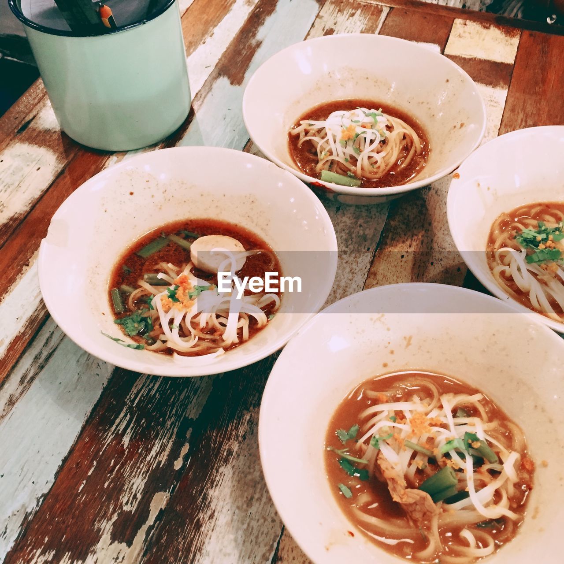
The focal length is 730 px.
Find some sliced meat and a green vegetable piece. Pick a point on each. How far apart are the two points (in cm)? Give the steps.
Sliced meat: pixel (406, 495), depth ≈ 31.1 cm
Green vegetable piece: pixel (124, 342), depth ≈ 34.5 cm
Difference in the image plane ≈ 14.2 cm
Depth difference = 34.5 - 31.1 = 3.4 cm
Straight-line distance = √(difference in the image plane² + depth difference²) = √(14.2² + 3.4²) = 14.6 cm
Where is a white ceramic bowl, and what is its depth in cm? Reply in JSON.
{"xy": [174, 201], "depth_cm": 40.0}
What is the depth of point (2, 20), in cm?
58.1
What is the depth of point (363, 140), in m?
0.437
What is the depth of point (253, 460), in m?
0.342
